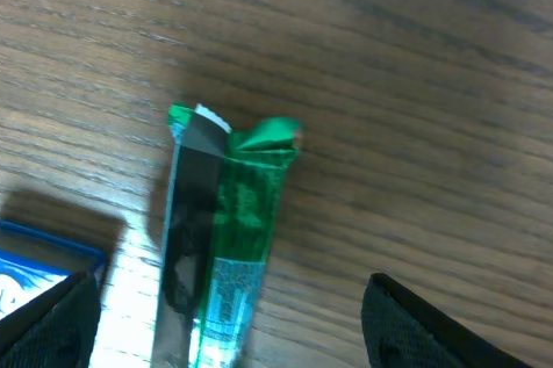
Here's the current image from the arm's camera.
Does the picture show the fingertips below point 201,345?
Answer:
no
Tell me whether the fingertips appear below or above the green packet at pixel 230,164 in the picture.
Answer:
below
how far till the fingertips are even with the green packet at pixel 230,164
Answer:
1.9 centimeters
